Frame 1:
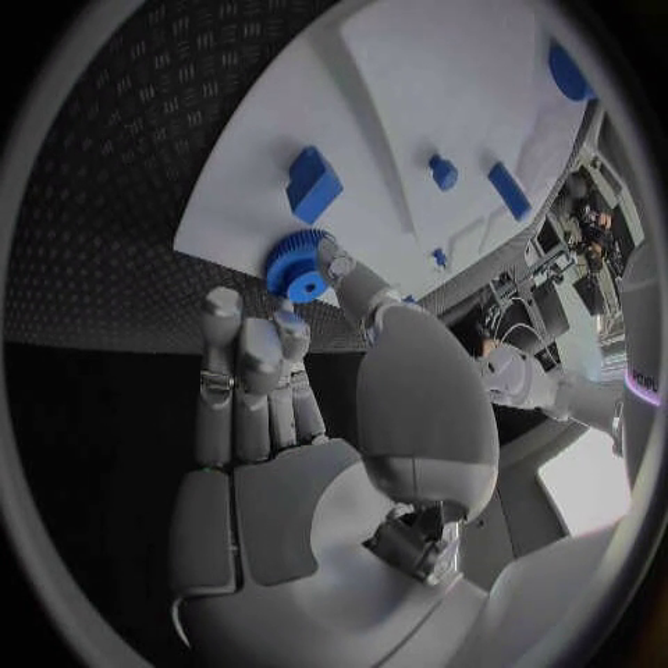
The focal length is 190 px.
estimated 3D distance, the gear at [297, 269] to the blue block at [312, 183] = 58 mm.
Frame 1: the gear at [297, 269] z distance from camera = 120 mm.
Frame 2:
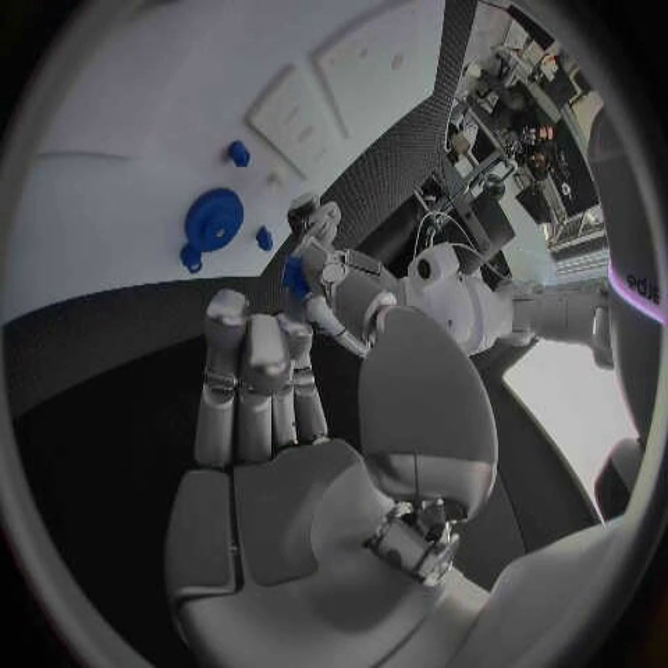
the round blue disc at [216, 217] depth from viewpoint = 137 mm.
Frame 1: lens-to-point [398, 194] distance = 113 mm.
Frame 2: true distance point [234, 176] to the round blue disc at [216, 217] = 35 mm.
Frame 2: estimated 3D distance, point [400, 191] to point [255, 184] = 424 mm.
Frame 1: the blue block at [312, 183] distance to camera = 66 mm.
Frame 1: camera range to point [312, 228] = 119 mm.
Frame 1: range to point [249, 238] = 106 mm.
